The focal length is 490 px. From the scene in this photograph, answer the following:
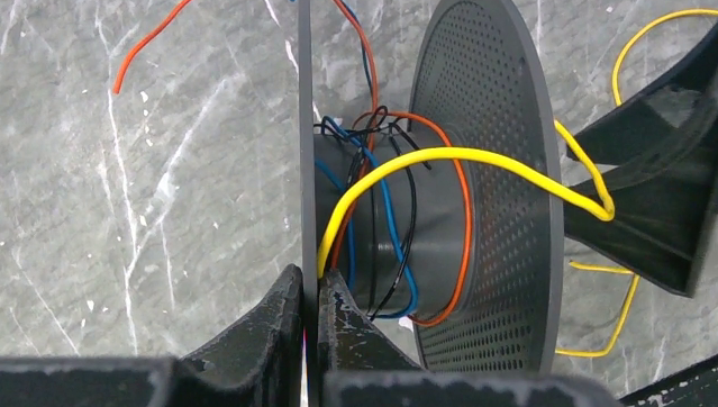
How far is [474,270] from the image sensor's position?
0.174m

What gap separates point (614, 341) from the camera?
340 millimetres

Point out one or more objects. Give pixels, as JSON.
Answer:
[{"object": "yellow cable", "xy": [445, 154]}]

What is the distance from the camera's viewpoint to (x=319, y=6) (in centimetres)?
32.5

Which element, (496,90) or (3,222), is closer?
(496,90)

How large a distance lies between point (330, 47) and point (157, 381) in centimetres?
31.6

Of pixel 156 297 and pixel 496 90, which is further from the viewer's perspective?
pixel 156 297

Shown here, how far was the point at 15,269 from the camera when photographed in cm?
31.1

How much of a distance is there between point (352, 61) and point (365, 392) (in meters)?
0.314

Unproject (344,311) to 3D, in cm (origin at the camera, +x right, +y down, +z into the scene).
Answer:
(-0.3, 2.3, 10.3)

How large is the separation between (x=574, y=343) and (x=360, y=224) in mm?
237

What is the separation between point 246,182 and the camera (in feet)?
1.059

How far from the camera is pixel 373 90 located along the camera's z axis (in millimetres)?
325

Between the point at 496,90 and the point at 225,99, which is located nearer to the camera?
the point at 496,90

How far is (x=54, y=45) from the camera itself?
31.3cm

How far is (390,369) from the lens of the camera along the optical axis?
7.6cm

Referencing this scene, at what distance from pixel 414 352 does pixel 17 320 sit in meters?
0.270

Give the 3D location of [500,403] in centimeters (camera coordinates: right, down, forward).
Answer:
(1.0, 1.4, 3.3)
